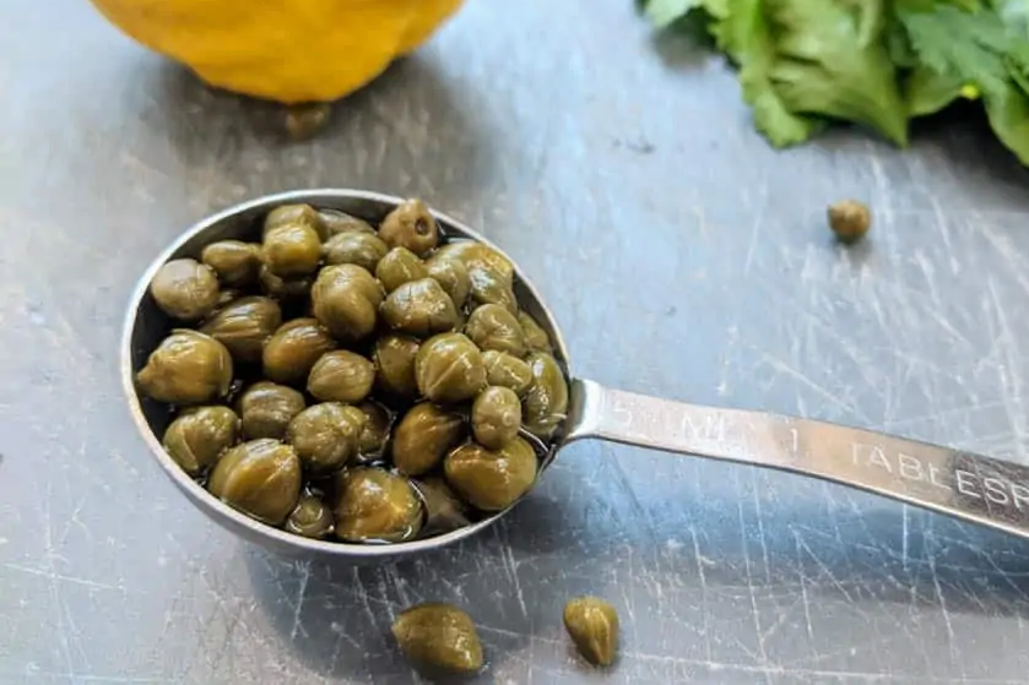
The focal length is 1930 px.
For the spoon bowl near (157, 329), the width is five centimetres.
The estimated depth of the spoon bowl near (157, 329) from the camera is twenty centimetres.
